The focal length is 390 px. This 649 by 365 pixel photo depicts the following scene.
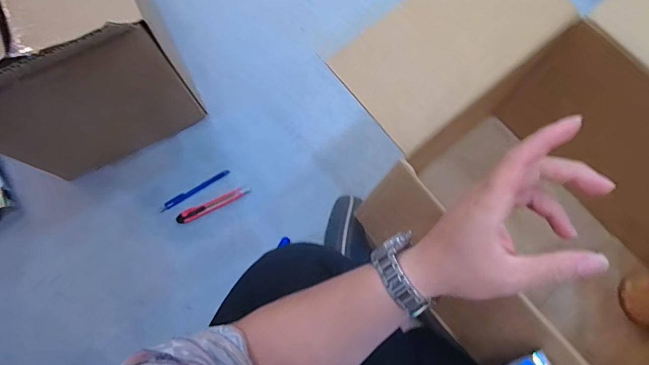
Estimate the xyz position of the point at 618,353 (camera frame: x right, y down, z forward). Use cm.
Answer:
(46.8, 27.2, 62.7)

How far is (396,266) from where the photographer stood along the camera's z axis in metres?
0.319

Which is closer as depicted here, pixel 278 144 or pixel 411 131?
pixel 411 131

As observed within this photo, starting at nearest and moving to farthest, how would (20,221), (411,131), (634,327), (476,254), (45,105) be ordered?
1. (476,254)
2. (411,131)
3. (45,105)
4. (634,327)
5. (20,221)

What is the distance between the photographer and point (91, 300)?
691 mm

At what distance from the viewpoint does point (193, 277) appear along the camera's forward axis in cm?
69.6

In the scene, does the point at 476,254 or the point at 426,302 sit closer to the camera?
the point at 476,254

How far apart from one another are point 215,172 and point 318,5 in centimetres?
41.0

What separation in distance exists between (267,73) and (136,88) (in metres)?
0.271

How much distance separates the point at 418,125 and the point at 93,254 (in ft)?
2.022

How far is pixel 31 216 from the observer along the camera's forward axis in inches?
28.12

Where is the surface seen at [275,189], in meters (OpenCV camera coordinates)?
(-0.088, 0.012, 0.714)

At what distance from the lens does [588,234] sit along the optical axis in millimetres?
658

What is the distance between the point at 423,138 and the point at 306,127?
340 millimetres

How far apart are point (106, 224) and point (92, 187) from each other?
0.250 ft

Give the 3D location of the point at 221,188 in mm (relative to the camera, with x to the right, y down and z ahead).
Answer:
(-188, 11, 721)

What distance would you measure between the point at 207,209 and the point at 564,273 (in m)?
0.580

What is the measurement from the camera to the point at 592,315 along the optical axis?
653 mm

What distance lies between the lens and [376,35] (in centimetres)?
45.2

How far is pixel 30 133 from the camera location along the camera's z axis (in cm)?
54.6

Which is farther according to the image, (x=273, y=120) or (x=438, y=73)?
(x=273, y=120)

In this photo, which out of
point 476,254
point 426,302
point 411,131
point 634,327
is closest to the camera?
point 476,254

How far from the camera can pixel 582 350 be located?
66.3 centimetres
